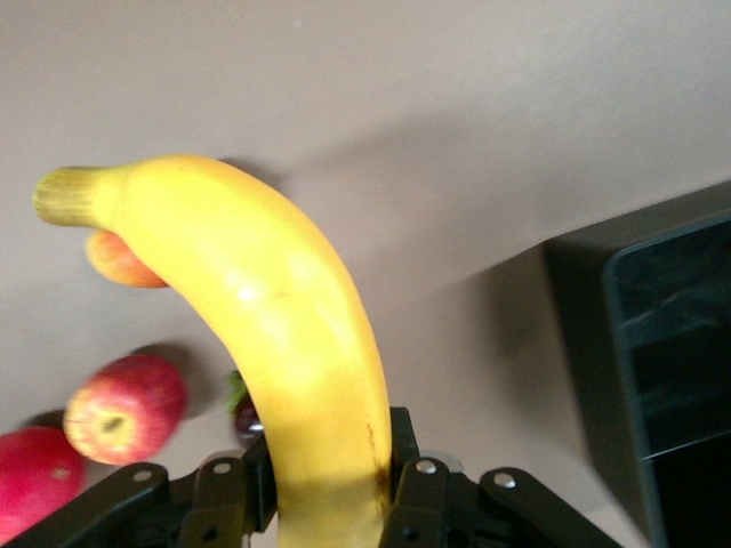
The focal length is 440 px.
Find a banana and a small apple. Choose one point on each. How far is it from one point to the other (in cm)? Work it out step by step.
Banana: at (265, 279), depth ≈ 10.6 cm
Small apple: at (112, 259), depth ≈ 28.2 cm
Gap in the image plane ≈ 14.0 cm
Depth gap = 28.2 - 10.6 = 17.6 cm
Straight-line distance = √(gap in the image plane² + depth gap²) = √(14.0² + 17.6²) = 22.5 cm
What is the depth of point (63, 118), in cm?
30.6
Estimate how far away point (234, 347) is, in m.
0.11
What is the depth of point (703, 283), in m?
0.36
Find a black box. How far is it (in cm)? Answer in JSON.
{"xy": [641, 279], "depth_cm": 35.9}
